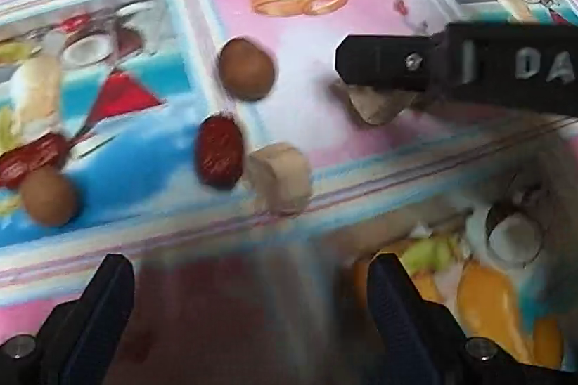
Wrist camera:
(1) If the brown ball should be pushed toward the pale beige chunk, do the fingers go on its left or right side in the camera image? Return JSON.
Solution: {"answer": "left"}
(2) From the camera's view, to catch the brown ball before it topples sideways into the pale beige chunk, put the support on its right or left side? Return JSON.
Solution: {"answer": "right"}
